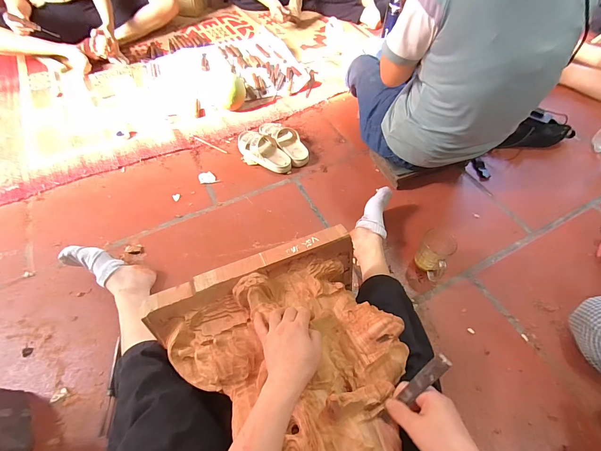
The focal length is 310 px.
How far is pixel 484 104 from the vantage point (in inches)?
26.68

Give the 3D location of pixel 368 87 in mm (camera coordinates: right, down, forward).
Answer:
(228, -463, 1027)

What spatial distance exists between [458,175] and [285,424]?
0.959 meters

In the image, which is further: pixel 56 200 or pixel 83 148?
pixel 83 148

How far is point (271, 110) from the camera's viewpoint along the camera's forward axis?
1.207 meters

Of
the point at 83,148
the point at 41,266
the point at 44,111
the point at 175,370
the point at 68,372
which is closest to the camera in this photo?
the point at 175,370

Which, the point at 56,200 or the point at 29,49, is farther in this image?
the point at 29,49

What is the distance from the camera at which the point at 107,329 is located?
722 millimetres

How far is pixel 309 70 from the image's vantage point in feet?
4.507

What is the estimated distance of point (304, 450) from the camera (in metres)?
0.435

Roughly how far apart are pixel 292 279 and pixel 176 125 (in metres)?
0.872

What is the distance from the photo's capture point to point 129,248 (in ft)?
2.784

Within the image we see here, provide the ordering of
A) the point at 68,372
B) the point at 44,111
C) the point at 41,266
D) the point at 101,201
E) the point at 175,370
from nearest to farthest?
the point at 175,370
the point at 68,372
the point at 41,266
the point at 101,201
the point at 44,111

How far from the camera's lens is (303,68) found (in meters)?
1.388

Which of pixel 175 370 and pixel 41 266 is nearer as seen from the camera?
pixel 175 370

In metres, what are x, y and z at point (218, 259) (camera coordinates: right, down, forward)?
(-0.225, 0.094, 0.840)

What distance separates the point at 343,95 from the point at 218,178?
650 mm

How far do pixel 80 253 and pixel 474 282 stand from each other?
0.990m

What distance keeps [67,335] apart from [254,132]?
0.791 meters

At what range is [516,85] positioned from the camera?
2.156ft

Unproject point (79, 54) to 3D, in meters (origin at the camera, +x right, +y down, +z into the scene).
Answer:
(-0.980, -0.758, 1.355)

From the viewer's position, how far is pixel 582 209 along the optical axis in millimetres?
943

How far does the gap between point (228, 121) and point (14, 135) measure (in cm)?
78.0
